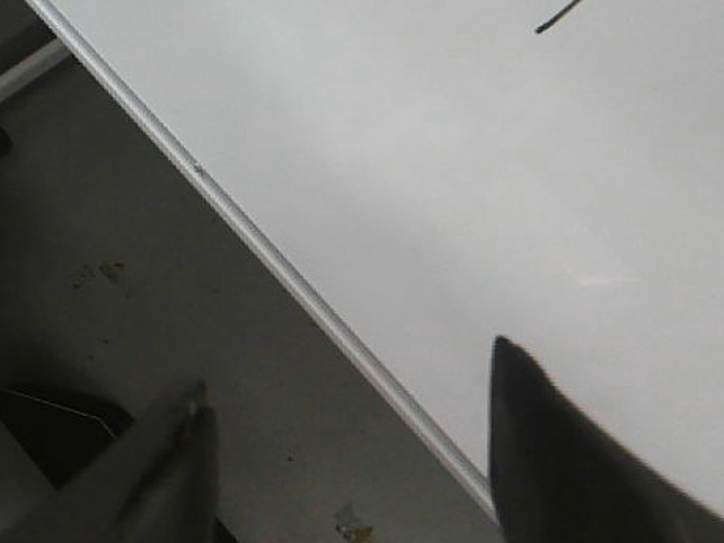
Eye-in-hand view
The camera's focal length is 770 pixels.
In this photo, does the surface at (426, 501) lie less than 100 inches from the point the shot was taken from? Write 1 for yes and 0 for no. 1
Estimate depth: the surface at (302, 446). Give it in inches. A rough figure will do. ~44 inches
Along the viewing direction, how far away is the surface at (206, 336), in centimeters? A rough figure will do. ~117 centimeters
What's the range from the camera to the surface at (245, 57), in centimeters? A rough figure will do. ~42 centimeters
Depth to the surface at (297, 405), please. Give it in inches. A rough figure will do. ~45 inches
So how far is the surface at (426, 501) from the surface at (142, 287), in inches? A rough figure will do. ~21 inches
